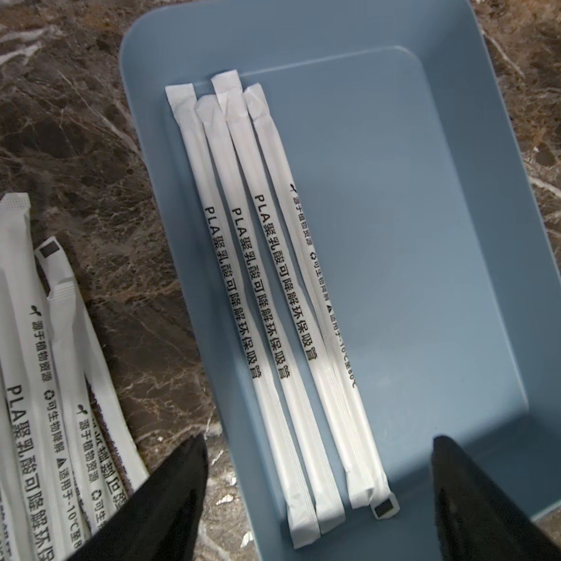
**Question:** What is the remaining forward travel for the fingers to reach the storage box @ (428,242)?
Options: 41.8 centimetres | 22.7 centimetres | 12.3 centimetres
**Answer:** 12.3 centimetres

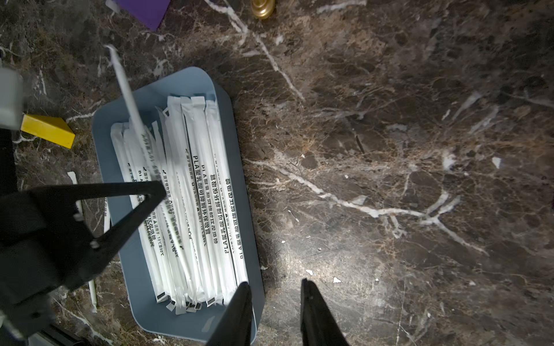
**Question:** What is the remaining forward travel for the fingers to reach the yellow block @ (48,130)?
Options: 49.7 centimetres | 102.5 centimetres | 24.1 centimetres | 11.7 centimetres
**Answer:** 24.1 centimetres

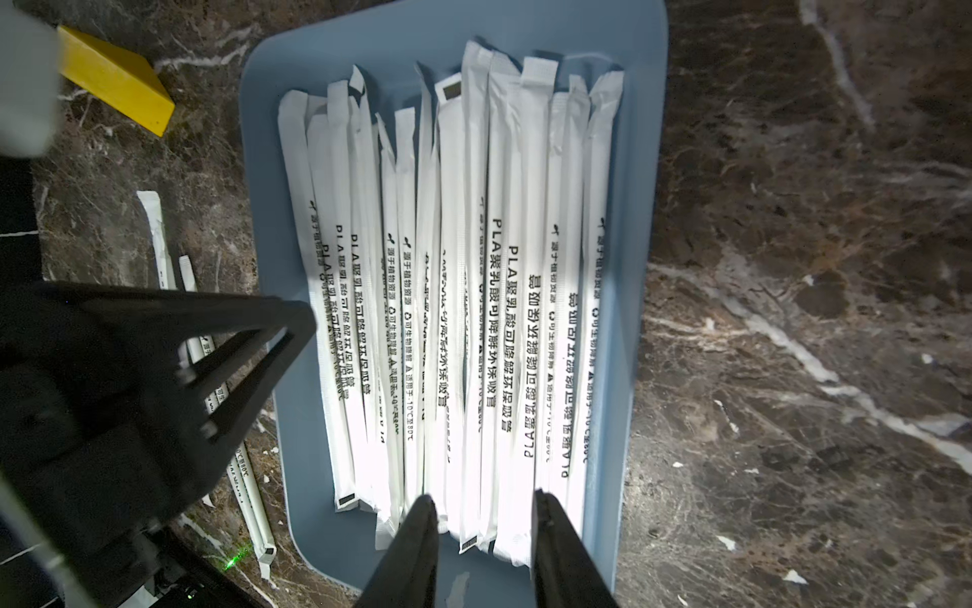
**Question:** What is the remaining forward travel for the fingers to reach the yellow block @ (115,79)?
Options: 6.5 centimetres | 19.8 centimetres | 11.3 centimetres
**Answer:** 19.8 centimetres

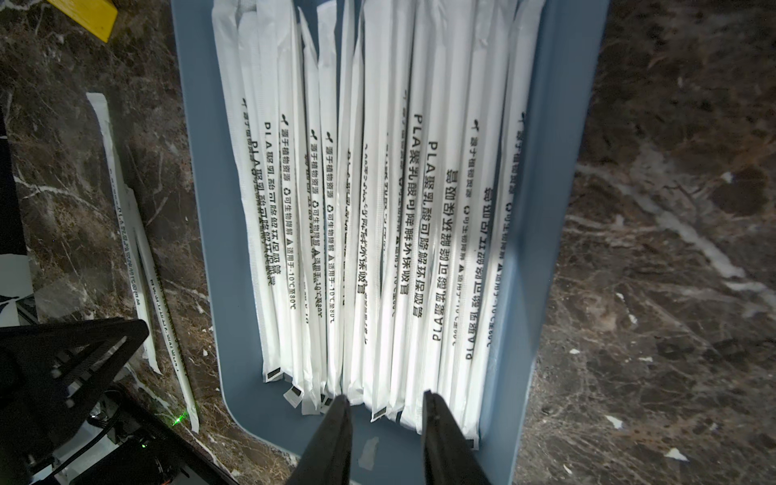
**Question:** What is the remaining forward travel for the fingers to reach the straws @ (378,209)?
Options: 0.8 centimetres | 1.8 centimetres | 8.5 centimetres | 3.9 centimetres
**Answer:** 8.5 centimetres

